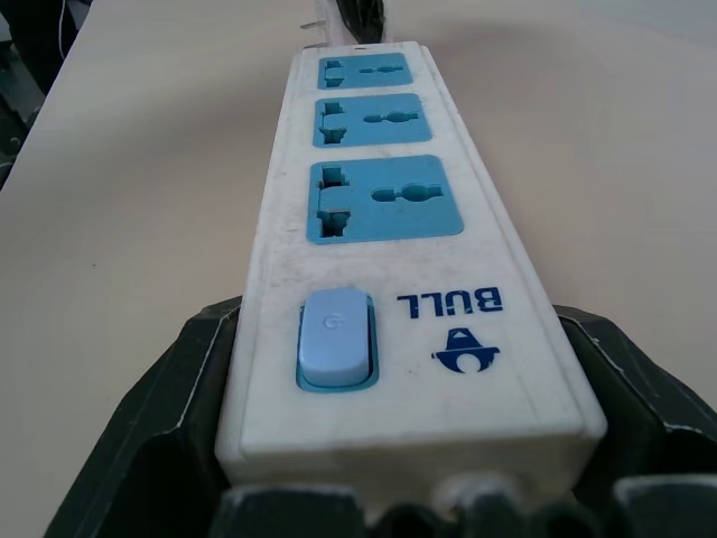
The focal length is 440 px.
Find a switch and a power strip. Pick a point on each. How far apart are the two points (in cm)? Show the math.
Switch: at (334, 359), depth ≈ 6.5 cm
Power strip: at (404, 361), depth ≈ 6.7 cm
Gap in the image plane ≈ 1.1 cm
Depth gap = 6.7 - 6.5 = 0.2 cm
Total distance = √(gap in the image plane² + depth gap²) = √(1.1² + 0.2²) = 1.1 cm
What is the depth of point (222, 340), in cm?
7.2
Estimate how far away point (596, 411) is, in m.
0.06
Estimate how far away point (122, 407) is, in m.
0.06
